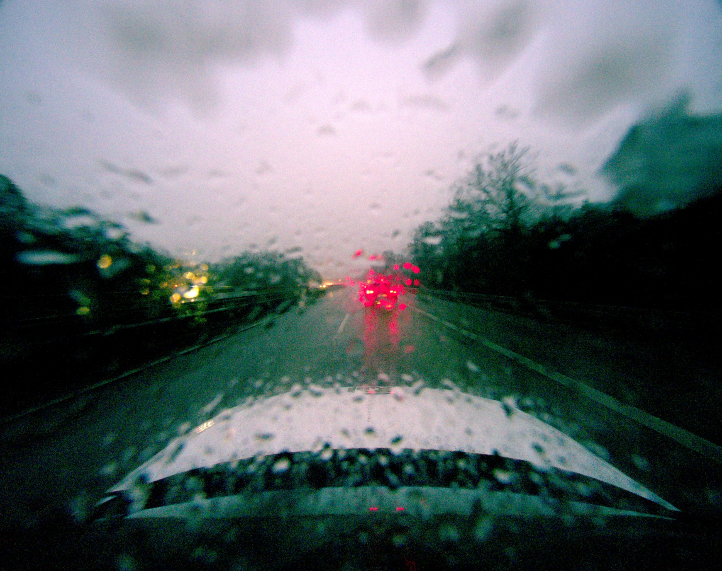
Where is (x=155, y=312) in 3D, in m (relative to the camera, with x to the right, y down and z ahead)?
(-6.11, 0.83, 7.85)

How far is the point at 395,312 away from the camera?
13608 millimetres

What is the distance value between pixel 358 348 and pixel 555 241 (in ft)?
51.8

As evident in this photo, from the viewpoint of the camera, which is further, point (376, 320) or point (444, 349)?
point (376, 320)

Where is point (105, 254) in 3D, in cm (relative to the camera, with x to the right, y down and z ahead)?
(-3401, -381, 3520)

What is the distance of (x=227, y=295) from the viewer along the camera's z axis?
42.4 feet

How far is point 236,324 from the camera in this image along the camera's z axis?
10.9 metres

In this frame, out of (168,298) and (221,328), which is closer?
(168,298)

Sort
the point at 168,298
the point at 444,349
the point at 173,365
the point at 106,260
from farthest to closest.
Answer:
the point at 106,260
the point at 168,298
the point at 444,349
the point at 173,365

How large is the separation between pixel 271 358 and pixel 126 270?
43812 millimetres

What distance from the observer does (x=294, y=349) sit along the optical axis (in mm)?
6313

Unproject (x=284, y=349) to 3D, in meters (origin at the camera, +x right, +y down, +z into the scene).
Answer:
(-1.95, 1.54, 6.47)

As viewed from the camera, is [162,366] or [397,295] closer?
[162,366]

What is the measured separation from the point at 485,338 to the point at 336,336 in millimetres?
4150

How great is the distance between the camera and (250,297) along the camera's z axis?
1497cm

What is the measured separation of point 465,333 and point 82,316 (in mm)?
9808

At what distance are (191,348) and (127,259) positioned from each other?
40831 mm

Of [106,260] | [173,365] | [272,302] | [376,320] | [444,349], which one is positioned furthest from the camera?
[106,260]

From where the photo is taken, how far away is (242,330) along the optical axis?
30.6 feet

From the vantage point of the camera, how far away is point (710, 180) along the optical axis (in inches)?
332

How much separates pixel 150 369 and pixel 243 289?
9112 millimetres

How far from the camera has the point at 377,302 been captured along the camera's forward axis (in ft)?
44.8

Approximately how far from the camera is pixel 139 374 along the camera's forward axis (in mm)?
4876
